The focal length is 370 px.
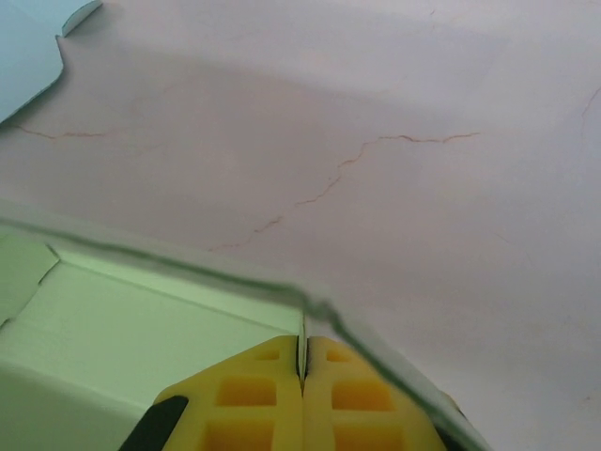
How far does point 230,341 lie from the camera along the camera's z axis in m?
0.185

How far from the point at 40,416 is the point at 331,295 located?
6.06 inches

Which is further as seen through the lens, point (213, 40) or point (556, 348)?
point (213, 40)

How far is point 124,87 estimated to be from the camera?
0.241 m

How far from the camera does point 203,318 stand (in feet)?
0.620

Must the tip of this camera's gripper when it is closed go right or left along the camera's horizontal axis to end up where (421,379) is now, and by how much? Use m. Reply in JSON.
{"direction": "right", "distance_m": 0.058}

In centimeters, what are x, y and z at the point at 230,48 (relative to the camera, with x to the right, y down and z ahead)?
(-4.6, -12.1, 25.0)

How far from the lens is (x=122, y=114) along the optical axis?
234 millimetres

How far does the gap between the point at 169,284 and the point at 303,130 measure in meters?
0.120

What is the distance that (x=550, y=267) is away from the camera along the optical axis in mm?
201

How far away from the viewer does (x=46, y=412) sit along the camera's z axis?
17.7 cm

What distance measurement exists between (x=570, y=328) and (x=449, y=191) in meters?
0.094

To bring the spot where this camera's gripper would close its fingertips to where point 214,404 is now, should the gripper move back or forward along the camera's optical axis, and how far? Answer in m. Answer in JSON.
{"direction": "back", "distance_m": 0.032}

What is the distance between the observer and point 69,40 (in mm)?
254

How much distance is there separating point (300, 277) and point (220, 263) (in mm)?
45

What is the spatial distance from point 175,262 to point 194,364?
5.5cm

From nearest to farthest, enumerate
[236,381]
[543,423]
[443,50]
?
1. [236,381]
2. [543,423]
3. [443,50]

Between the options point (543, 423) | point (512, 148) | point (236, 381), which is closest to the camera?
point (236, 381)

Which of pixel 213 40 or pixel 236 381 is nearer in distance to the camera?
pixel 236 381

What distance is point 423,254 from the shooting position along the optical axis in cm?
20.4

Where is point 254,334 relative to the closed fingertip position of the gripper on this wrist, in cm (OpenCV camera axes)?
(-2.3, 2.1, 9.2)

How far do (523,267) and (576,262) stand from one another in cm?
3.0

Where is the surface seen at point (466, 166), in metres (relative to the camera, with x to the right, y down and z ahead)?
(0.101, -0.035, 0.221)

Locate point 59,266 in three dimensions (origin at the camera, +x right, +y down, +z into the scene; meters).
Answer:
(-0.128, 0.022, 0.196)

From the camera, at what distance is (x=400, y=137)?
22.7cm

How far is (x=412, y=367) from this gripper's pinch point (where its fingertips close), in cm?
10.9

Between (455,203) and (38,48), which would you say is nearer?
(455,203)
